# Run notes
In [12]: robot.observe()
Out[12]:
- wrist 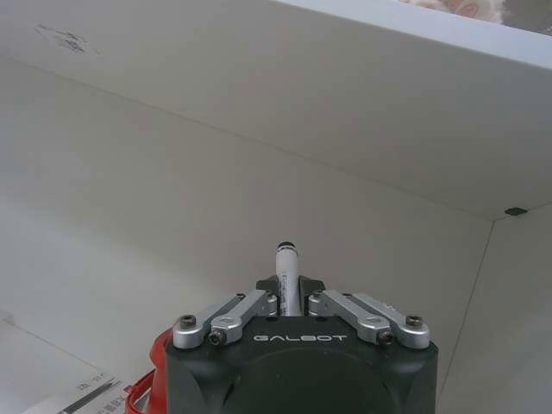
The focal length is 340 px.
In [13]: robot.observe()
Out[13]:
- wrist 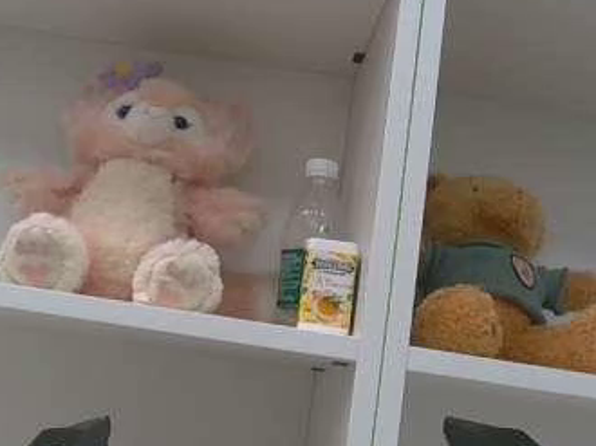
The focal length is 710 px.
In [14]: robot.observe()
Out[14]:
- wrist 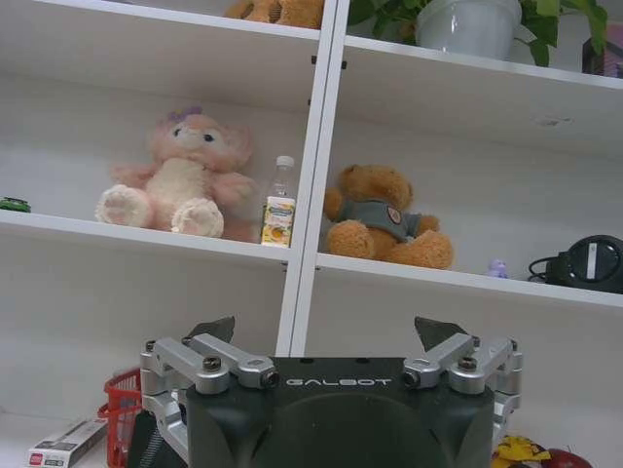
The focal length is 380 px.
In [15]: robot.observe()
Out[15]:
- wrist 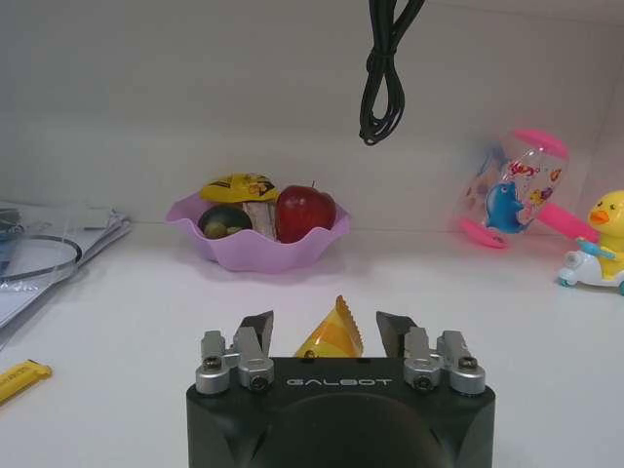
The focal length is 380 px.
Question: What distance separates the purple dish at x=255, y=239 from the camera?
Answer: 377 mm

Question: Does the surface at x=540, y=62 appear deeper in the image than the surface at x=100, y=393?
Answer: yep

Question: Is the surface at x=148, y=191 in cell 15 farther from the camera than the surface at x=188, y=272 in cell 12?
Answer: yep

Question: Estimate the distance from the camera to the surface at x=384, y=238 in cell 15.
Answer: 574 mm

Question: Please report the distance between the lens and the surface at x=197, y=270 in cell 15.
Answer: 418 mm

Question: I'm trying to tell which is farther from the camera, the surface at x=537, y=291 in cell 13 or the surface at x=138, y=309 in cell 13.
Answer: the surface at x=537, y=291 in cell 13

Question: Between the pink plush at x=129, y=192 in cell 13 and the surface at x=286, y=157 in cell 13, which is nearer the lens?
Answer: the pink plush at x=129, y=192 in cell 13

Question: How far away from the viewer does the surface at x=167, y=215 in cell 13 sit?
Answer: 658 mm

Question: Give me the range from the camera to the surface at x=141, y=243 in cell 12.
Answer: 423 mm

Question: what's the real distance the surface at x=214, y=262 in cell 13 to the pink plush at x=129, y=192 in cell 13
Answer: 136 mm

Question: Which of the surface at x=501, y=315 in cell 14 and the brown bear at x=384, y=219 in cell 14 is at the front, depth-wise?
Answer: the brown bear at x=384, y=219 in cell 14

